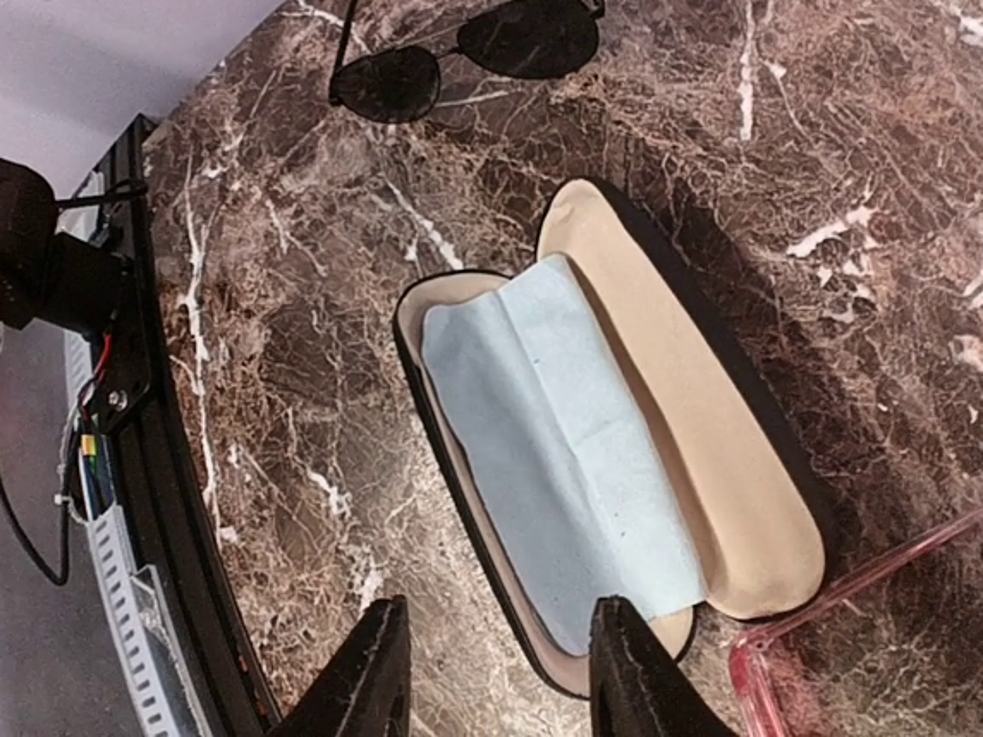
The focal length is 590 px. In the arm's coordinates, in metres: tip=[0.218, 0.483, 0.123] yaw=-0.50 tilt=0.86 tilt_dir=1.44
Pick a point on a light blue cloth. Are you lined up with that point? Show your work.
Light blue cloth: pixel (538, 406)
Spot straight below the gripper: (617, 577)
Gap right in the image ~ -0.028 m
Gap up in the image ~ 0.061 m
Image right, in the arm's axes = (cos(yaw), sin(yaw)) = (cos(-0.50), sin(-0.50)) = (0.878, -0.479)
Image up, in the arm's axes = (-sin(yaw), cos(yaw)) = (0.479, 0.878)
Move = gap right * image right + gap up * image up = -0.028 * (0.878, -0.479) + 0.061 * (0.479, 0.878) = (0.005, 0.067) m
New position = tip + move = (0.218, 0.483) + (0.005, 0.067) = (0.223, 0.550) m
Length of the move = sqrt(0.005**2 + 0.067**2) = 0.067 m
Lined up (within 0.02 m)? 0.067 >= 0.02, so no
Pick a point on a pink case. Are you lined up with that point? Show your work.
Pink case: pixel (939, 641)
Spot straight below the gripper: (617, 577)
Gap right in the image ~ 0.111 m
Gap up in the image ~ -0.035 m
Image right, in the arm's axes = (cos(yaw), sin(yaw)) = (cos(-0.50), sin(-0.50)) = (0.878, -0.479)
Image up, in the arm's axes = (-sin(yaw), cos(yaw)) = (0.479, 0.878)
Move = gap right * image right + gap up * image up = 0.111 * (0.878, -0.479) + (-0.035) * (0.479, 0.878) = (0.081, -0.084) m
New position = tip + move = (0.218, 0.483) + (0.081, -0.084) = (0.299, 0.399) m
Length of the move = sqrt(0.081**2 + (-0.084)**2) = 0.117 m
Lined up (within 0.02 m)? 0.117 >= 0.02, so no
